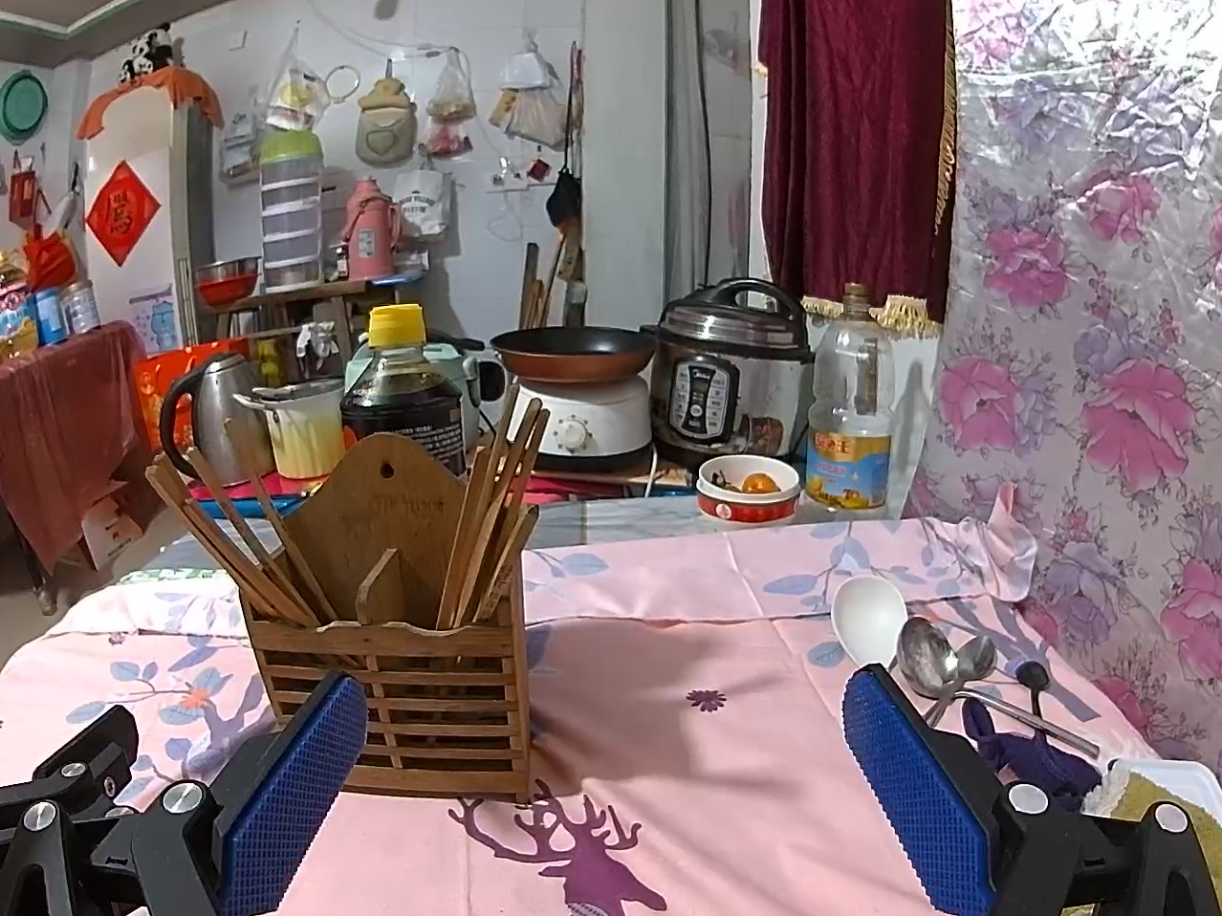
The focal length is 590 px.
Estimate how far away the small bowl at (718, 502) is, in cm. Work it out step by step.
Real span ≈ 11.6 cm
Opposite edges: (697, 490), (800, 490)
Span in the image = 800 − 697 = 103 px
Distance from the camera = focal length × real span / span in the image = 590 × 11.6 / 103 = 66.4 cm
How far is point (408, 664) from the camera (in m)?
0.277
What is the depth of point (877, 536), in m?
0.575
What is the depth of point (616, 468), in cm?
87.1
